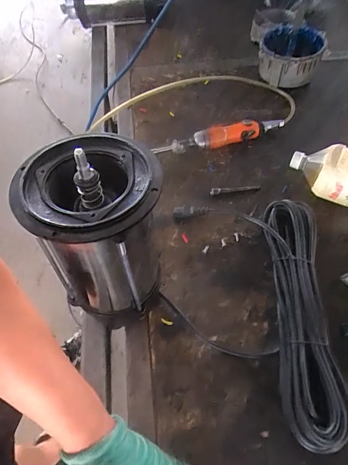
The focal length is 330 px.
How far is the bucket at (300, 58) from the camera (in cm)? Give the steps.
Edge pixels: (259, 46), (326, 46)
True span across the view ≈ 16.1 cm
Span in the image = 326 − 259 = 67 px
Depth = focal length × true span / span in the image = 330 × 16.1 / 67 = 79.3 cm
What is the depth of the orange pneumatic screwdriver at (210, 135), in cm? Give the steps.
Edge pixels: (152, 153), (284, 120)
True span across the view ≈ 28.6 cm
Span in the image = √((284 − 152)² + (153 − 120)²) = 136 px
Depth = focal length × true span / span in the image = 330 × 28.6 / 136 = 69.4 cm
